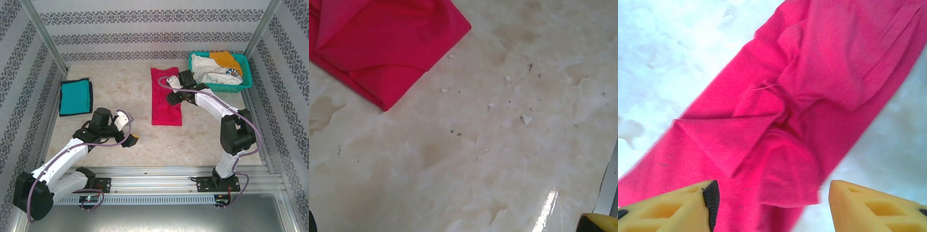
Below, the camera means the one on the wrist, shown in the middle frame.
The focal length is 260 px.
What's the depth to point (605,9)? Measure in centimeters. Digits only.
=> 44.0
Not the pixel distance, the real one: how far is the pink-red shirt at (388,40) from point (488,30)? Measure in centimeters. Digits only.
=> 13.7
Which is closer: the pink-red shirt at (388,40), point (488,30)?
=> pink-red shirt at (388,40)
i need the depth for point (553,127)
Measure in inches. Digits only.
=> 11.9
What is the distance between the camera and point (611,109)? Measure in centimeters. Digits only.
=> 33.6
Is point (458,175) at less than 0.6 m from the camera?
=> yep
